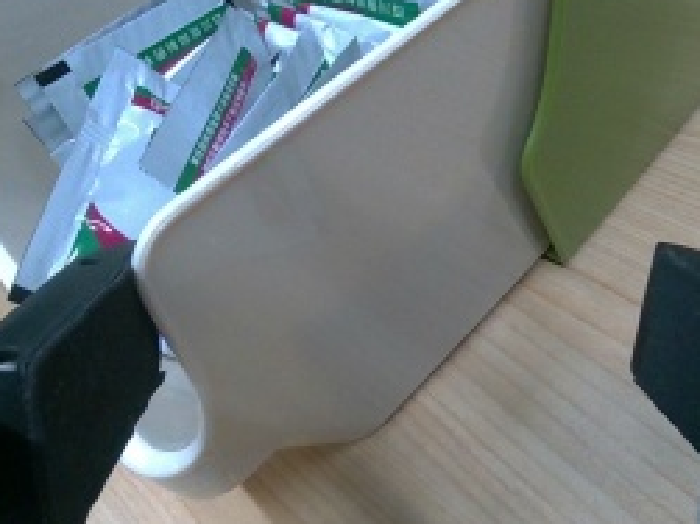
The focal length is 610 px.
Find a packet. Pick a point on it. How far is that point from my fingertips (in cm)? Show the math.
Where the fingertips would meet: pixel (384, 282), depth ≈ 11.2 cm
Packet: pixel (232, 71), depth ≈ 18.5 cm
Ahead = object depth − fingertip depth = 18.5 − 11.2 = 7.3 cm
Right of the fingertips ≈ -4.0 cm
Down from the fingertips ≈ -6.0 cm
Straight-line distance = √(ahead² + right² + down²) = √(7.3² + (-4.0)² + (-6.0)²) = 10.3 cm
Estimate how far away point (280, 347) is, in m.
0.11
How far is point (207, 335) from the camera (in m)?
0.09
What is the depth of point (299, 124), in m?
0.08
